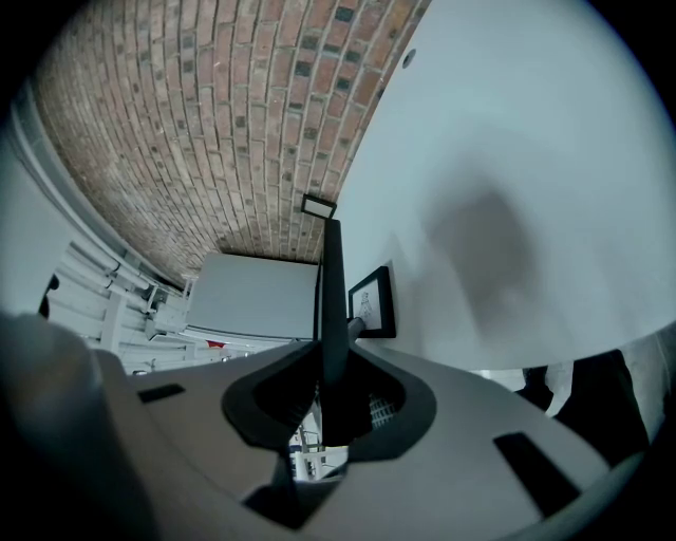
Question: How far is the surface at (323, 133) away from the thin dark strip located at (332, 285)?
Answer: My estimate is 56.0 centimeters.

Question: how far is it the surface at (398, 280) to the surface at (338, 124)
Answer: Straight line: 51.5 centimeters.

